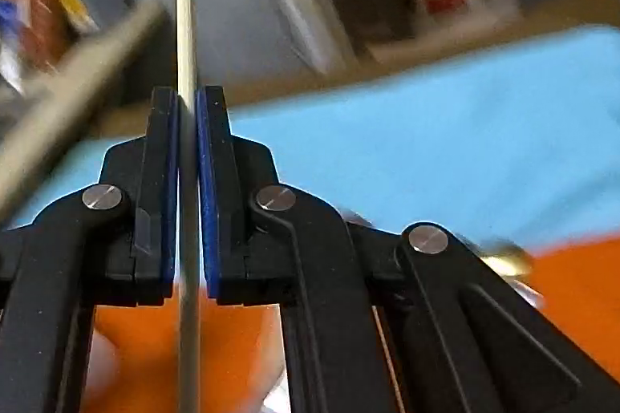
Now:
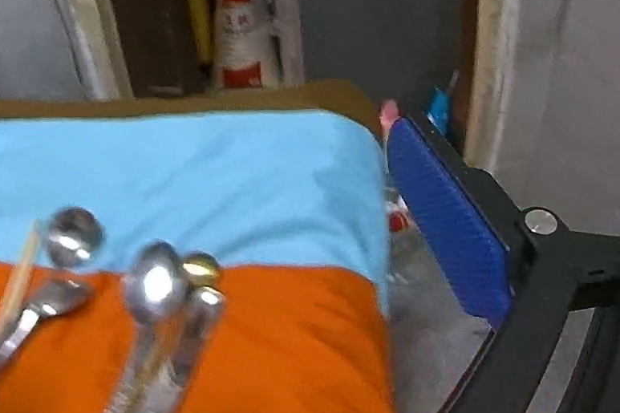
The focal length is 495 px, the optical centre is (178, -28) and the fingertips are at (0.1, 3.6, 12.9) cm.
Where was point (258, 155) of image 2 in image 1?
[540, 101]
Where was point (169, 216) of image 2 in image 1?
[459, 203]
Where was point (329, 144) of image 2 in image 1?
[613, 68]
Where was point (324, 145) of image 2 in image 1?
[609, 70]
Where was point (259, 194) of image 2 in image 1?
[551, 150]
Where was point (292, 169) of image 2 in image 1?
[581, 109]
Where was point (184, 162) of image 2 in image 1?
[456, 125]
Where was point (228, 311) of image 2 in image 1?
[550, 313]
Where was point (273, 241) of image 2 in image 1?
[580, 209]
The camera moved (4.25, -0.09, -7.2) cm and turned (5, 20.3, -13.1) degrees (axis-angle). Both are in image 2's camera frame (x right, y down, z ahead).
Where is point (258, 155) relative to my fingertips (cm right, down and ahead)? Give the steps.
Match in image 1: (540, 101)
Lens distortion: too large to triangulate
Estimated depth ≈ 35.0 cm
Right of the camera ≈ 6.0 cm
Down from the camera ≈ 13.8 cm
Offset = (right, down, depth) − fingertips = (6.0, 13.8, 35.0) − (0.1, 3.6, 12.9) = (5.9, 10.2, 22.1) cm
Between the fingers? no
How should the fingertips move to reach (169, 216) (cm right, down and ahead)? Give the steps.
Match in image 1: (459, 203)
Lens distortion: too large to triangulate
Estimated depth ≈ 31.5 cm
Right of the camera ≈ -0.6 cm
Down from the camera ≈ 17.0 cm
Offset = (right, down, depth) − fingertips = (-0.6, 17.0, 31.5) − (0.1, 3.6, 12.9) = (-0.7, 13.4, 18.6) cm
Between the fingers? no
